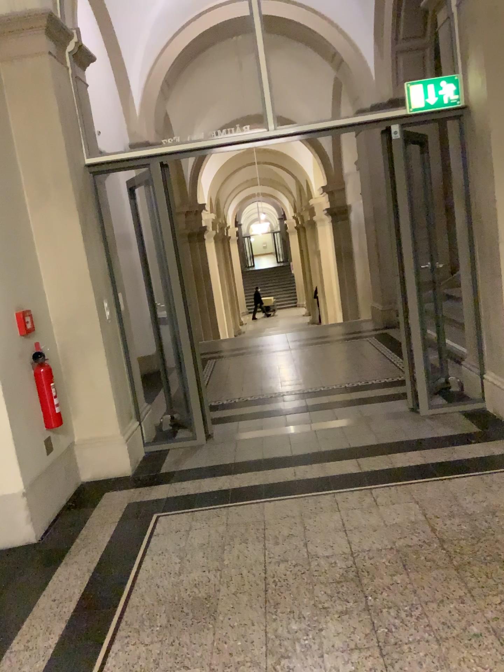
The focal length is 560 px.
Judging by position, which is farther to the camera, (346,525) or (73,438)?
(73,438)

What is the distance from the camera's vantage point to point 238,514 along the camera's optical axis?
10.0ft

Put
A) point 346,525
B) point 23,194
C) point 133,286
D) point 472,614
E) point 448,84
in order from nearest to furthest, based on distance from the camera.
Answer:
point 472,614
point 346,525
point 23,194
point 448,84
point 133,286

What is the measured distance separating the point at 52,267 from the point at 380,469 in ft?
8.06

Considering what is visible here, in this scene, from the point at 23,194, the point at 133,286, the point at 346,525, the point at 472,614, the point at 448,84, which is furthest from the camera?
the point at 133,286

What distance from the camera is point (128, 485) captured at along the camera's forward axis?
3656 millimetres

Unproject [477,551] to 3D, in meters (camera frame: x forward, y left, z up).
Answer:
(2.41, -0.98, -0.96)

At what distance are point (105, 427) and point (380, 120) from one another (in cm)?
287

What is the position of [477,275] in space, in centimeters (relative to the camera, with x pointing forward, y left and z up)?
(402, -164, 38)

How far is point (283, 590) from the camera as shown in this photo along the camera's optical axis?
2.31 meters

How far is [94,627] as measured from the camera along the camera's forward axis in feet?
7.44

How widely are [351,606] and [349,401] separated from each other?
8.84 ft

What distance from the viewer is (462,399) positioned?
4363 millimetres

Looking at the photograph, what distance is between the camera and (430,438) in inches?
146

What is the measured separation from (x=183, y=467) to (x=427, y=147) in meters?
3.12

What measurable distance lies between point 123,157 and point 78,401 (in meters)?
1.74

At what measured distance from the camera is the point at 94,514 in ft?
10.8

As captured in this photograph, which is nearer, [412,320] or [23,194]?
[23,194]

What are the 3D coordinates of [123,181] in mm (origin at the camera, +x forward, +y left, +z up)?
(4355, 995, 1152)

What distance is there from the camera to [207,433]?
4.45 m

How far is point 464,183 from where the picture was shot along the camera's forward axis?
405 centimetres

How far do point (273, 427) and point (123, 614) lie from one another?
2.23 m

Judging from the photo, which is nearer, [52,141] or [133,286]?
[52,141]
